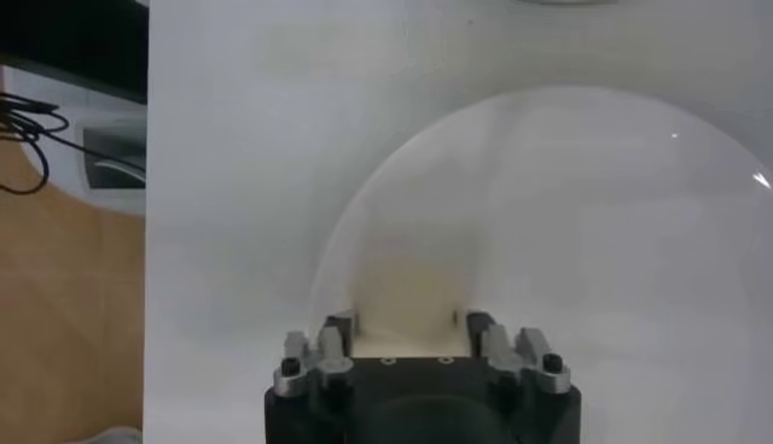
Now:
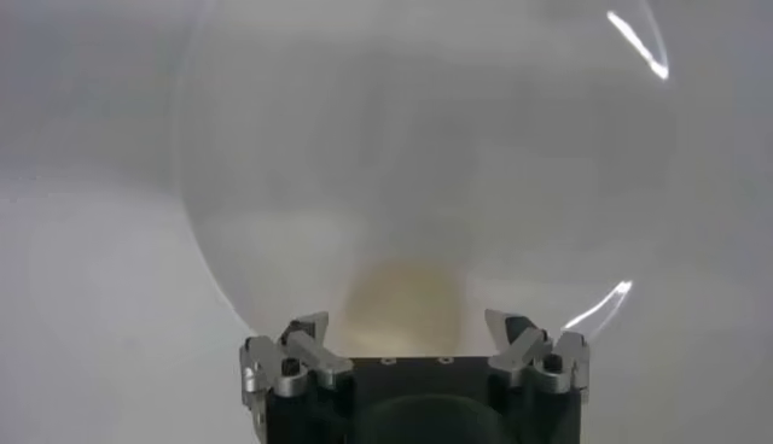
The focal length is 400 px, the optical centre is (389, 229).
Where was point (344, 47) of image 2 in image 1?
[453, 259]
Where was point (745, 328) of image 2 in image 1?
out of view
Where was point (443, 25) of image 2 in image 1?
[549, 229]
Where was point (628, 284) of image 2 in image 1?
out of view
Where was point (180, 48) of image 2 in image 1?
[303, 272]
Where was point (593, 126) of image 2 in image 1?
[724, 312]
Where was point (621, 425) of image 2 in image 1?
out of view
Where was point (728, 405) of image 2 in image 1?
out of view
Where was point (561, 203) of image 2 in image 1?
[697, 397]
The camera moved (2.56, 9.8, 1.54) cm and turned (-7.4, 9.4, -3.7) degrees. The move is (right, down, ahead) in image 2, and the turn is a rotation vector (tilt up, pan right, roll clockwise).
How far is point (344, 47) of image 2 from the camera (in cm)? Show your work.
In image 1: (453, 259)
Lens distortion: small
Corrected for the turn = (453, 259) rotated by (7.4, -9.4, 3.7) degrees = (386, 209)
Parallax in y = 209 - 47 = 162 px
Pixels from centre = 209 - 229 = -20 px
Depth = (focal length * move down - pixels from centre * move ahead) / parallax = (400 * 9.8 - (-20) * 1.54) / 162 = (3920 - (-30.8)) / 162 = 3950.8 / 162 = 24.4 cm
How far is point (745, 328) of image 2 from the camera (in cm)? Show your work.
In image 1: out of view, so can't triangulate
Depth by eye ≈ 30.6 cm
